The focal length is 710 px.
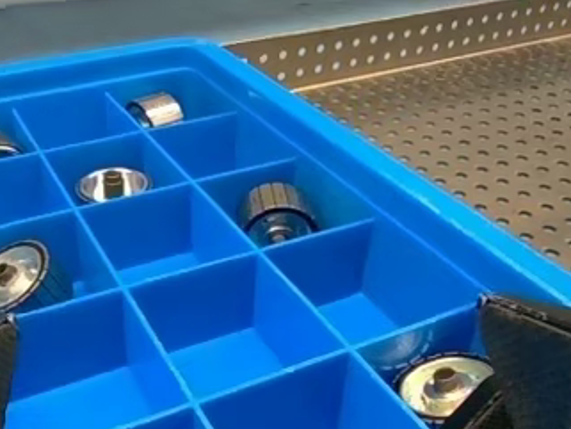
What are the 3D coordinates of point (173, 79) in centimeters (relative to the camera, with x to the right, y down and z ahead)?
(-6.1, -7.3, 37.5)

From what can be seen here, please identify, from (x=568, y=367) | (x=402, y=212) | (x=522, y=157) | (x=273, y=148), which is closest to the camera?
(x=568, y=367)

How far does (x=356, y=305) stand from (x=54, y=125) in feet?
0.59

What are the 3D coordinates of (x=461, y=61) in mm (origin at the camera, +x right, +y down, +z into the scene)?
(129, -114, 545)

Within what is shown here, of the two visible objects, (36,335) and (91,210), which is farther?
(91,210)

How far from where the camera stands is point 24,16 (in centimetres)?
56.6

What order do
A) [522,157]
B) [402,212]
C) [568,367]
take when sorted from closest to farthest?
[568,367]
[402,212]
[522,157]

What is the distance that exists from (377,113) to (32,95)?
0.728 feet

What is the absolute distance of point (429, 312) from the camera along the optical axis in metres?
0.25

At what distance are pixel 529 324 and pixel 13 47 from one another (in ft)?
1.65

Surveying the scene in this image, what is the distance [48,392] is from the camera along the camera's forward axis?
0.733 feet

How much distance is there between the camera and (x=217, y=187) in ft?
0.96

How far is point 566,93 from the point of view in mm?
510

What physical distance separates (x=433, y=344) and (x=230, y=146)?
0.16 meters

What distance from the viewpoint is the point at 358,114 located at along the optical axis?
458mm

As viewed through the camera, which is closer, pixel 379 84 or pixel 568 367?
pixel 568 367

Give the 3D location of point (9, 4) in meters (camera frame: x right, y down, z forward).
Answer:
(-0.240, -0.185, 0.584)

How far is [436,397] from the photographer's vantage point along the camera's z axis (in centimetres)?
21.1

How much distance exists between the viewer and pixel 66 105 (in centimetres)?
34.6

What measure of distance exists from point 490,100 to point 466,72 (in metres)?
0.05

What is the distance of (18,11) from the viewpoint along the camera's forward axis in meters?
0.57

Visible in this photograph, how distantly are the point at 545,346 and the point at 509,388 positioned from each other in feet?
0.04

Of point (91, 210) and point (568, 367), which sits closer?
point (568, 367)
